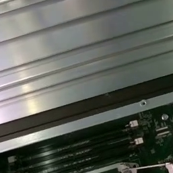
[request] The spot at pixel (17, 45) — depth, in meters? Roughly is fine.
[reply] I'd say 0.38 m.
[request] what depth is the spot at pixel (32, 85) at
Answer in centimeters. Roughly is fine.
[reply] About 37 cm.
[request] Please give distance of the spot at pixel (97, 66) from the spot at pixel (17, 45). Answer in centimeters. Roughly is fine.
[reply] About 12 cm.
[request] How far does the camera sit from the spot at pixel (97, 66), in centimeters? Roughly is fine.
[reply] About 37 cm from the camera.
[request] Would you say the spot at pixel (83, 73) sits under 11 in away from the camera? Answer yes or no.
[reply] No.
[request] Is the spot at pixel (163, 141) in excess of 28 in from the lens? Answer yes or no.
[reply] No.
